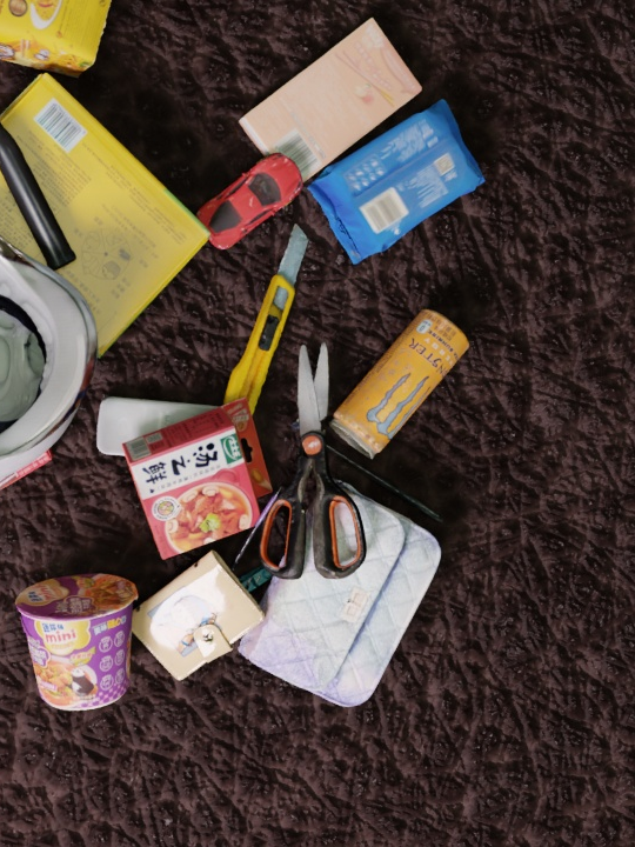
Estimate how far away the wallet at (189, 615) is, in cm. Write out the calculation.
Endpoints: (152, 654), (241, 584)
Real size: about 10.8 cm
Size in the image = sqrt((241 - 152)^2 + (654 - 584)^2) = 113 px
Focal length: about 1080 px
Distance = focal length * real size / size in the image = 1080 * 10.8 / 113 = 103.2 cm
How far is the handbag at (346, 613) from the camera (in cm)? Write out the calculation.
Endpoints: (389, 508), (296, 686)
Real size: about 19.3 cm
Size in the image = sqrt((389 - 296)^2 + (686 - 508)^2) = 201 px
Distance = focal length * real size / size in the image = 1080 * 19.3 / 201 = 103.7 cm
